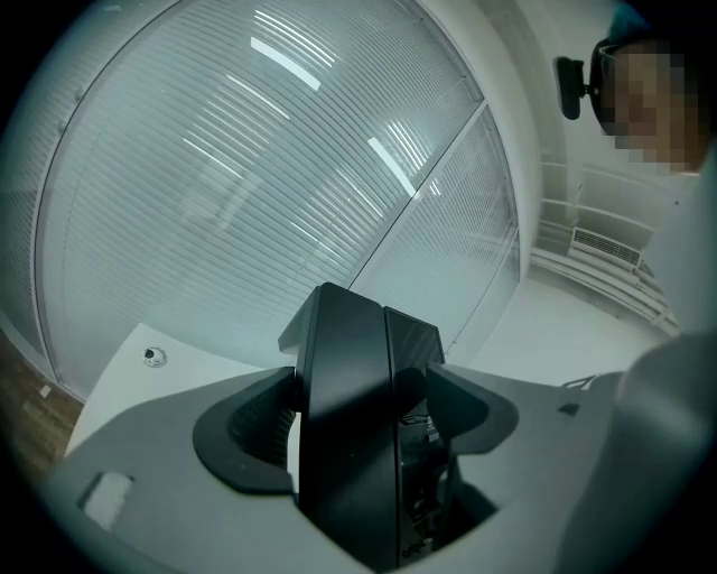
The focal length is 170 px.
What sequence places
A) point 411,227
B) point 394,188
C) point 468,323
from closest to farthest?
point 394,188 < point 411,227 < point 468,323

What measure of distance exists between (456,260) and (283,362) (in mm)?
959

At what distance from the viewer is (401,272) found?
0.683m

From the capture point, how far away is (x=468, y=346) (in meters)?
1.489

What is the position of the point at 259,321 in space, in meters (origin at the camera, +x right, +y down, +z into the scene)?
(-0.317, 0.110, 0.480)

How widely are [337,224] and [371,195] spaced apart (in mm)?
147

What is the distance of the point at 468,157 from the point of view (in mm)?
635

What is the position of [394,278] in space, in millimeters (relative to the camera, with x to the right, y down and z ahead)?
(141, -31, 677)

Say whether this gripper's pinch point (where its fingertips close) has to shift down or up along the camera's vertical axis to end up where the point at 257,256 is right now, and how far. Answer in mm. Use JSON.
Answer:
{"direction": "up", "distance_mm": 135}

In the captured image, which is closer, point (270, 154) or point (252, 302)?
point (270, 154)

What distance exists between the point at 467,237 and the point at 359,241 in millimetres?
679

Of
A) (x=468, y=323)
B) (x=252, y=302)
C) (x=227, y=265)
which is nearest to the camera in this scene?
(x=227, y=265)

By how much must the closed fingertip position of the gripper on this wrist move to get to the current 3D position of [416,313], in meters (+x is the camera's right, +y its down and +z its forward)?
(0.278, 0.085, 0.724)

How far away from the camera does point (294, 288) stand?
1.646 ft

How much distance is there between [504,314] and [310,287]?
2489mm

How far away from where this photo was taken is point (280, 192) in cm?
38.0

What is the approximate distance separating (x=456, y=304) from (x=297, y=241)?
1.011m

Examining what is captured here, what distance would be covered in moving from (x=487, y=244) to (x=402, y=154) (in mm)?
905

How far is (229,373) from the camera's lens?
0.384 metres

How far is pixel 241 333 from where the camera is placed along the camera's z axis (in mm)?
462

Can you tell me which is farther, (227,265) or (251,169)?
(227,265)

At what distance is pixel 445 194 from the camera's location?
0.645m

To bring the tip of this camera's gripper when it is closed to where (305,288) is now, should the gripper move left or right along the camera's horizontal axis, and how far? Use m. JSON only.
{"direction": "left", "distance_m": 0.182}

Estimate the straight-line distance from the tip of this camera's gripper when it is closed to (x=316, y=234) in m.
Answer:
0.437

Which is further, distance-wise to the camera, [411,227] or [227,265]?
[411,227]

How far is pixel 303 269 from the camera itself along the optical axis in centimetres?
49.3

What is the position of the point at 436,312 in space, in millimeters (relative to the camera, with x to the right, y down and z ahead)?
(439, 150, 921)
